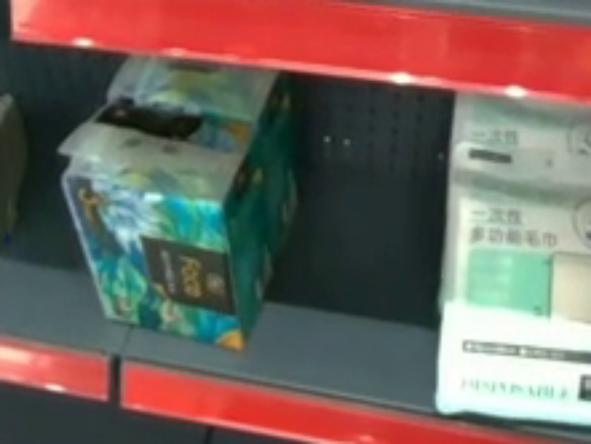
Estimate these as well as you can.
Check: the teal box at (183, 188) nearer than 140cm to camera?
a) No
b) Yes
b)
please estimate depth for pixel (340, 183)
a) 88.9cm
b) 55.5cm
a)
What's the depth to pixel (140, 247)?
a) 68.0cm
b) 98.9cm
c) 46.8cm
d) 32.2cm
a)
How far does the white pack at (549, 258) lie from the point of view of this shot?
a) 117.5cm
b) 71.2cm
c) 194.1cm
b)
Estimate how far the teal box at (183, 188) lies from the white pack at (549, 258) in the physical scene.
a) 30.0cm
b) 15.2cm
a)
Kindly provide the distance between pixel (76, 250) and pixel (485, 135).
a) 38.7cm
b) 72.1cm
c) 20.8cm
a)
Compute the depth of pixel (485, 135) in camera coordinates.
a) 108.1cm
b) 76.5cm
b)
